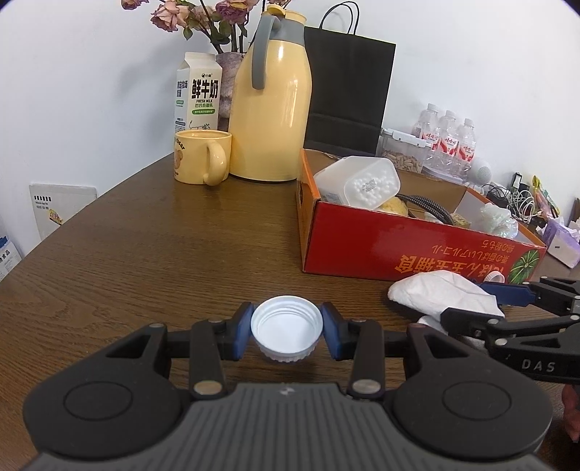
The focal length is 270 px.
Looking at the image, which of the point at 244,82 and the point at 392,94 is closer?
the point at 244,82

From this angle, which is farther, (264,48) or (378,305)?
(264,48)

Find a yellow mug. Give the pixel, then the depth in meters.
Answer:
(201, 155), 0.379 meters

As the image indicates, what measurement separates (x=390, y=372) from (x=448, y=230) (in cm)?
14.0

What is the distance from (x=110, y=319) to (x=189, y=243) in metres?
0.12

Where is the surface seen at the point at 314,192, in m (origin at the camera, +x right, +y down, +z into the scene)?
(0.022, -0.041, 0.226)

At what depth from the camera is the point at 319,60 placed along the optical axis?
47.8cm

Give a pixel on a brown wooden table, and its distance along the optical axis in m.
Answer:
(152, 250), 0.242 m

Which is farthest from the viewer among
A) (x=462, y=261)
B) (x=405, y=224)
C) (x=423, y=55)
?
(x=423, y=55)

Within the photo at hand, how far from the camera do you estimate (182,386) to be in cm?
13.0

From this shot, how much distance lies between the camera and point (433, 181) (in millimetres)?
424

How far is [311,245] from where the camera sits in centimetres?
22.8

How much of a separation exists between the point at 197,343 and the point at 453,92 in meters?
0.82

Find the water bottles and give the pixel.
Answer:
(448, 139)

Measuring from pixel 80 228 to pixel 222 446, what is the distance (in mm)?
320

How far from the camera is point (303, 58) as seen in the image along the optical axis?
0.38 metres

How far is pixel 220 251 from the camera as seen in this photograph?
0.850 ft

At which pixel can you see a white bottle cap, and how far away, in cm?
[286,326], 14.0 cm

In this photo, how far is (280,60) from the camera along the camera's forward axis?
36.1cm

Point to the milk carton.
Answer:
[198,94]

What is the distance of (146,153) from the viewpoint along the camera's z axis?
2.222 ft

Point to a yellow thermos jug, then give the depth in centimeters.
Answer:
[272, 108], 39.5 centimeters

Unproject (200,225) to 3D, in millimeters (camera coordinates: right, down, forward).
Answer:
(-100, -19, 297)
